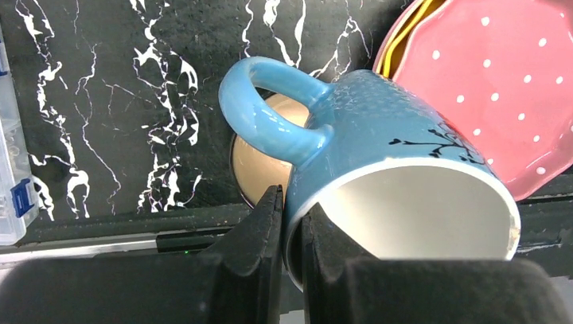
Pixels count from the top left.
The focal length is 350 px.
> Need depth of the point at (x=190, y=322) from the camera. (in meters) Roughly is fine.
Approximately 0.03 m
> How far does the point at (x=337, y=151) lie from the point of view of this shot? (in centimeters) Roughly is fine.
Approximately 11 cm
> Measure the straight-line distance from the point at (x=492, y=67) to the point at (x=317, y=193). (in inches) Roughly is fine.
Approximately 10 in
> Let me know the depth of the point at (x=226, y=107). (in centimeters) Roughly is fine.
Approximately 11 cm
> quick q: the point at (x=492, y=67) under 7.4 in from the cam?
No
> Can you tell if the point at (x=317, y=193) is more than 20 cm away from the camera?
No
